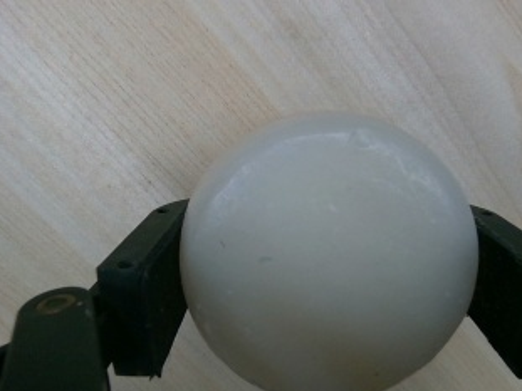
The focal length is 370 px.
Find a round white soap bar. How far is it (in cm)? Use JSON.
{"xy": [329, 247], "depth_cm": 6.5}
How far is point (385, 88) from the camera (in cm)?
12.2
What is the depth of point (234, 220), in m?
0.06
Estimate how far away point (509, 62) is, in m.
0.12
